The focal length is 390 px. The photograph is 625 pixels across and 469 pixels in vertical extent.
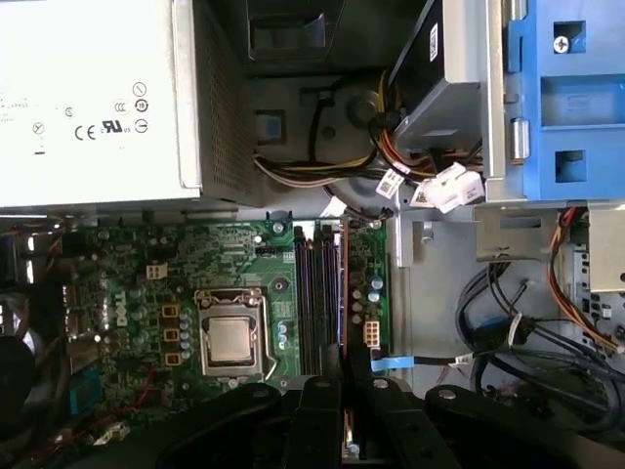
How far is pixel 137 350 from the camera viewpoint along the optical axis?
0.966 ft

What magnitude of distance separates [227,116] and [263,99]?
0.357ft

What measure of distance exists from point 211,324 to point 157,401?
76 mm

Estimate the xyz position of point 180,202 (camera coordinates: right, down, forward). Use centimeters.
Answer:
(-6.2, -1.7, 17.9)

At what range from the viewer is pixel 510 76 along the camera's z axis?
0.139 metres

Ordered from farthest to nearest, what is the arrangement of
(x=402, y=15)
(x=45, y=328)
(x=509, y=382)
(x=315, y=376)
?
1. (x=509, y=382)
2. (x=45, y=328)
3. (x=402, y=15)
4. (x=315, y=376)

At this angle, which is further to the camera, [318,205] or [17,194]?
[318,205]

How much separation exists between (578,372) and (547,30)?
0.876 ft

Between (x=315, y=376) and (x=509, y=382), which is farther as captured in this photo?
(x=509, y=382)

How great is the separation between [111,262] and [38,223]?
60mm

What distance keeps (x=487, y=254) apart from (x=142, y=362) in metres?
0.260

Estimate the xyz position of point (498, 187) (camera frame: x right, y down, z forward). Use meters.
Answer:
(0.068, -0.019, 0.142)

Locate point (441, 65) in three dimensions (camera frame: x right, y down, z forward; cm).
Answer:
(4.9, -6.5, 14.5)

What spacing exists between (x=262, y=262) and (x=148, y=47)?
0.571 ft

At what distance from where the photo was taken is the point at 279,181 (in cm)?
27.7

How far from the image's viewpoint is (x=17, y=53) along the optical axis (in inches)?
5.64

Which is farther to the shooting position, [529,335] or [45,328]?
[529,335]

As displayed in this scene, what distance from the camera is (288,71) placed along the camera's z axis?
0.931 ft

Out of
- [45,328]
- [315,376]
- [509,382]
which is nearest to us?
[315,376]

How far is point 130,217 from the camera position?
0.294 m

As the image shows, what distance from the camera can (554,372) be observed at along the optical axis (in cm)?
29.2

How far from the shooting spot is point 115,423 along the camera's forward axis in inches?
11.71

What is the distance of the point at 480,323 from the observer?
1.002 ft
